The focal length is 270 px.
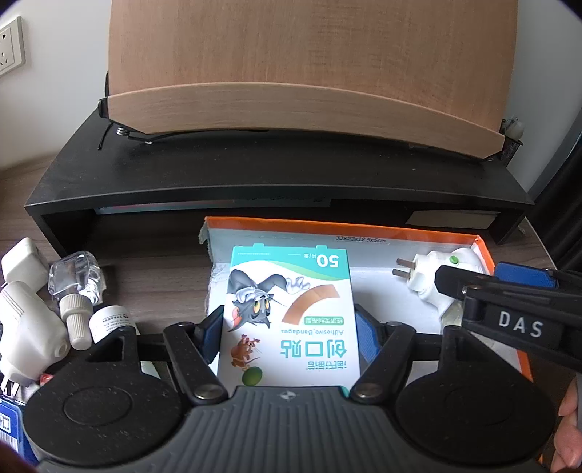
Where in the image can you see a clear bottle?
(76, 280)

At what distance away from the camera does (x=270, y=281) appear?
0.142 metres

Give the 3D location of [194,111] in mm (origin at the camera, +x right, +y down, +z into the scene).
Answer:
(-67, -97, 166)

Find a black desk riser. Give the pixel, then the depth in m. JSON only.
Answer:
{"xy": [276, 174], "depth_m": 0.169}

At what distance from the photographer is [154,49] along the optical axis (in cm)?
13.8

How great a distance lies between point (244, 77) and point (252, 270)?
5.47 inches

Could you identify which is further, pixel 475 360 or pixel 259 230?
pixel 259 230

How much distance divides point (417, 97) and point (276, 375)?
239 mm

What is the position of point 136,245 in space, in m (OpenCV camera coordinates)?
(-0.133, -0.003, 0.209)

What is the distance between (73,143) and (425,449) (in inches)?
11.51

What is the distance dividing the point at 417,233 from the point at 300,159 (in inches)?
4.10

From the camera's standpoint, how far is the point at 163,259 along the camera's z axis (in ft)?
0.669

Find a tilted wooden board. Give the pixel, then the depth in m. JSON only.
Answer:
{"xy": [309, 73], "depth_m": 0.174}

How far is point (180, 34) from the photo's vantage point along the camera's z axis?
13.7cm

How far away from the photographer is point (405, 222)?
248 mm

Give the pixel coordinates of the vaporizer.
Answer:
(432, 276)

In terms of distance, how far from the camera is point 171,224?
0.226 meters

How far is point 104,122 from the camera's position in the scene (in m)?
0.194

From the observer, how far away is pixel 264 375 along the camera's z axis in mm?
113

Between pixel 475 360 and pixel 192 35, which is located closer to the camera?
pixel 475 360

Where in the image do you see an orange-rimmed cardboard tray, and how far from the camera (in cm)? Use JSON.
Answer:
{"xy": [363, 231], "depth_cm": 18.8}

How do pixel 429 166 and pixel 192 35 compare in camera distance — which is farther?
pixel 429 166

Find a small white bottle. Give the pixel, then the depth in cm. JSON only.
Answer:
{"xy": [108, 320], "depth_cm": 13.6}
